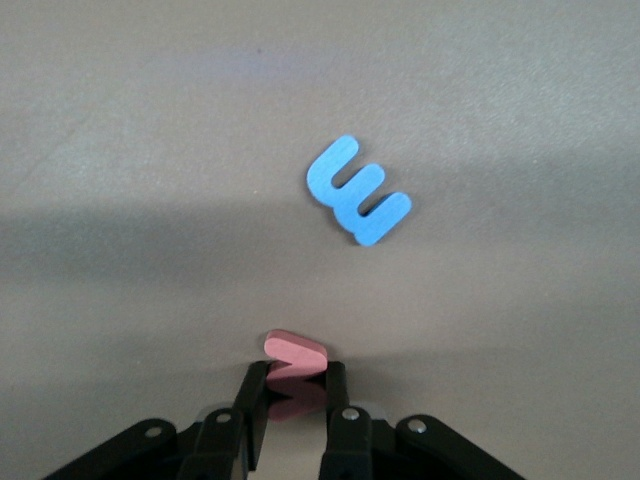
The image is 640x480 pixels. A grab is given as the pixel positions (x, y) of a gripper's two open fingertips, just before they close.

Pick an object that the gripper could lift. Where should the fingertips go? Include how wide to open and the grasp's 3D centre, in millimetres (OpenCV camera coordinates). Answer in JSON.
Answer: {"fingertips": [[311, 234], [401, 147]], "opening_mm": 46, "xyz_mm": [13, -18, 144]}

